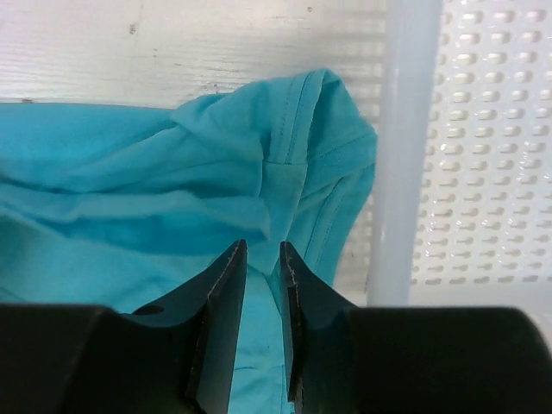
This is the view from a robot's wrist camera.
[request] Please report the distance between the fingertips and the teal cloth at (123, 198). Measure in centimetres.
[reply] 9.3 cm.
